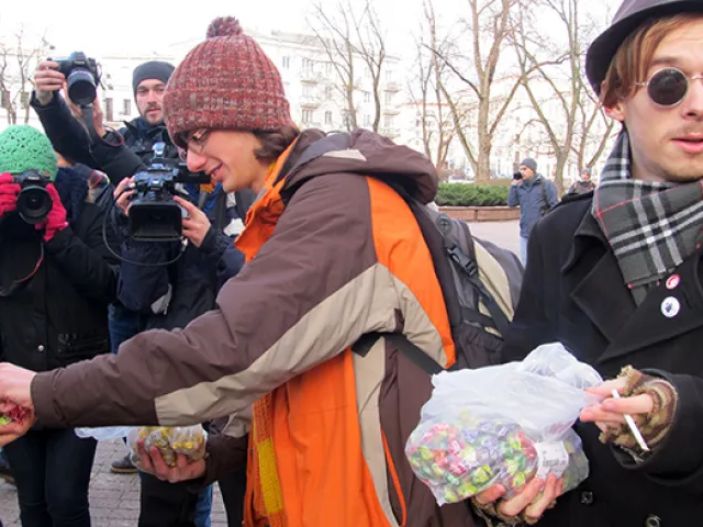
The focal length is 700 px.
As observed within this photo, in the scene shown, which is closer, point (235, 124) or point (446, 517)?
point (446, 517)

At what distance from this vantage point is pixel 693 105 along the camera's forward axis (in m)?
1.56

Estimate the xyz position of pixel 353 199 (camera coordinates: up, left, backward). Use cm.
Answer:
(16, 0, -179)

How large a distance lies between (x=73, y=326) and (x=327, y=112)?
67.8 meters

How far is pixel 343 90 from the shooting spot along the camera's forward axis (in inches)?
1812

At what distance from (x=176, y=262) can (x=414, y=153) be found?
1.84 metres

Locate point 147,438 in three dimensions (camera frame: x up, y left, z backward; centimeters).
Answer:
(-58, 68, -233)

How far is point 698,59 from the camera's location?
158cm

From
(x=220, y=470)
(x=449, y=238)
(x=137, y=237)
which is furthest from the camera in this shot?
(x=137, y=237)

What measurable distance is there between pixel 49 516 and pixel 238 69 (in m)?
2.34

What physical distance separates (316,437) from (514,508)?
55 cm

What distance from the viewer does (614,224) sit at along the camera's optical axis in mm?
1684

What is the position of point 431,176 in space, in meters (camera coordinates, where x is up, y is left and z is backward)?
(0.24, -0.21, -1.91)

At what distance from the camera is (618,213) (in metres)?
1.68

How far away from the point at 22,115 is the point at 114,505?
221 ft

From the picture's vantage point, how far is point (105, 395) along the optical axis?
1627 mm

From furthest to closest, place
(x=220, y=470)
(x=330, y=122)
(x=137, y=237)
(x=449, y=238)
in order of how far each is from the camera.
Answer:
(x=330, y=122) > (x=137, y=237) > (x=220, y=470) > (x=449, y=238)

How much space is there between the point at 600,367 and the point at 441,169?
4434 cm

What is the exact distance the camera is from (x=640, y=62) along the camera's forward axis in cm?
164

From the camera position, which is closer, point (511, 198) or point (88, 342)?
point (88, 342)

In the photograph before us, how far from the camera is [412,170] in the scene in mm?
1866

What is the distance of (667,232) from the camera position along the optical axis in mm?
1603
